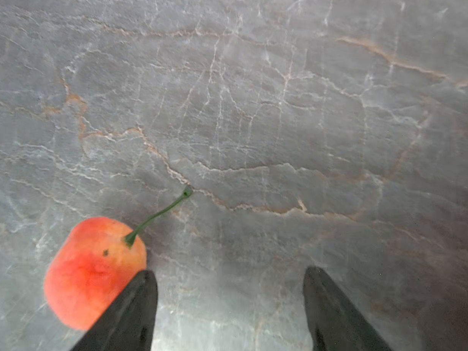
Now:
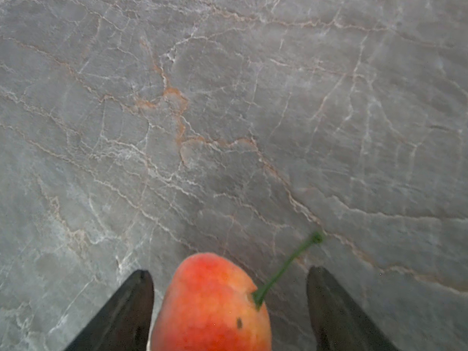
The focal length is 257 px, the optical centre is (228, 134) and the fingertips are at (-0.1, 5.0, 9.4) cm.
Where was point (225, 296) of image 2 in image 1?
[98, 238]
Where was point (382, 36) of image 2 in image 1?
[229, 39]
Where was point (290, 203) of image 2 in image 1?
[168, 172]
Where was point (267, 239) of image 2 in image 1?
[152, 202]
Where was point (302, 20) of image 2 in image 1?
[172, 31]
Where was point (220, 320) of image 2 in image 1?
[89, 252]
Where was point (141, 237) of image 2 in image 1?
[54, 219]
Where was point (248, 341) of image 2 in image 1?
[112, 264]
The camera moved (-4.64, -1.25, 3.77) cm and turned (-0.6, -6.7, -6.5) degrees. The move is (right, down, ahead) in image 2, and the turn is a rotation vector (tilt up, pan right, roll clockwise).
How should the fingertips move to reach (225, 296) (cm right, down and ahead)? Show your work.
In image 1: (98, 238)
Lens distortion: small
With the camera's turn undone = (98, 238) rotated by (0.6, 6.7, 6.5) degrees = (124, 217)
Shift in x = 124 - 225 = -101 px
Pixels from centre = 124 - 228 = -104 px
Depth = (focal length × move right - pixels from centre × move ahead) / shift = (257 × (-4.64) - (-104) × 3.77) / (-101) = (-1192.48 - (-392.08)) / (-101) = -800.4 / (-101) = 7.9 cm
Right of the camera ≈ -0.1 cm
Down from the camera ≈ 4.6 cm
Offset = (right, down, depth) - fingertips = (-0.1, 4.6, 7.9) - (-0.1, 5.0, 9.4) = (0.0, -0.4, -1.5) cm
Would closing now pinch that exact spot? maybe
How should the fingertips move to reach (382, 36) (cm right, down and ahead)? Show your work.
In image 1: (229, 39)
Lens distortion: small
With the camera's turn undone = (229, 39) rotated by (0.6, 6.7, 6.5) degrees = (270, 37)
Shift in x = 270 - 382 = -112 px
Pixels from centre = 270 - 228 = 42 px
Depth = (focal length × move right - pixels from centre × move ahead) / shift = (257 × (-4.64) - 42 × 3.77) / (-112) = (-1192.48 - 158.34) / (-112) = -1350.82 / (-112) = 12.1 cm
Right of the camera ≈ 7.3 cm
Down from the camera ≈ -4.4 cm
Offset = (right, down, depth) - fingertips = (7.3, -4.4, 12.1) - (-0.1, 5.0, 9.4) = (7.4, -9.4, 2.7) cm
Would closing now pinch that exact spot? no
